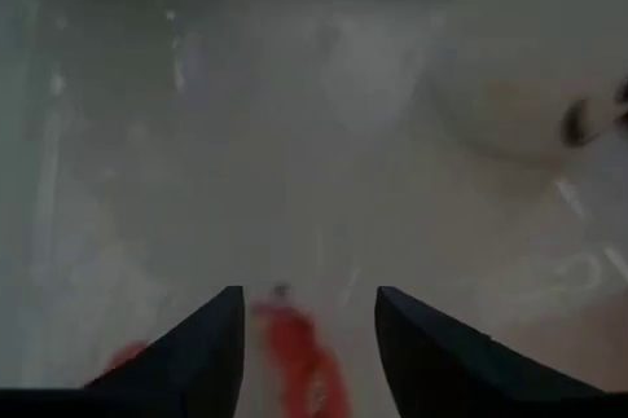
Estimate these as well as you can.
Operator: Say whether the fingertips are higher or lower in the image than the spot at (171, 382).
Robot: higher
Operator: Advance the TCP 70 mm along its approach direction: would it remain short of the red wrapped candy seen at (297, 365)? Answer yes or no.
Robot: no
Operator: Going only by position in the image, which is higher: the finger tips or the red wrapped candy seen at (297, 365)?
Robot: the finger tips
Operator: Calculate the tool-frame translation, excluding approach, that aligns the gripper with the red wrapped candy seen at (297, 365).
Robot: left by 2 mm and down by 46 mm
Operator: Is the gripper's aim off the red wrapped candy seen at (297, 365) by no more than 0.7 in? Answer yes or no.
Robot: no
